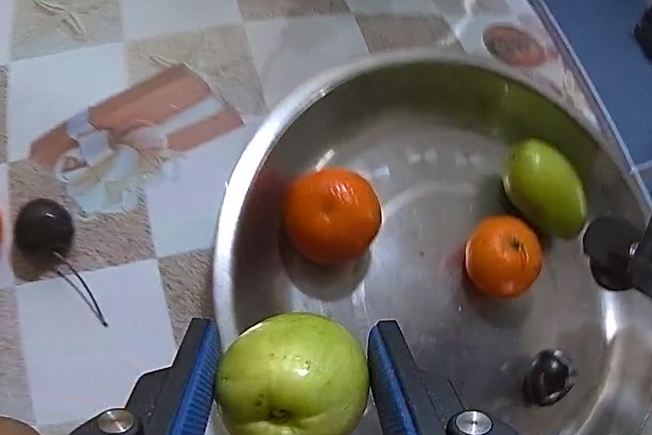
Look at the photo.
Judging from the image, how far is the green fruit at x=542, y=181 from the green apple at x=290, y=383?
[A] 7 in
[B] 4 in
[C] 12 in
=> A
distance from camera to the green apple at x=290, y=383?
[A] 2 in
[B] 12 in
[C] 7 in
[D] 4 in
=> D
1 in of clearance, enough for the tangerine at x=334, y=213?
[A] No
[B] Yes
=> A
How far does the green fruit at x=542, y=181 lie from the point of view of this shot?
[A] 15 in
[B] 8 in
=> B
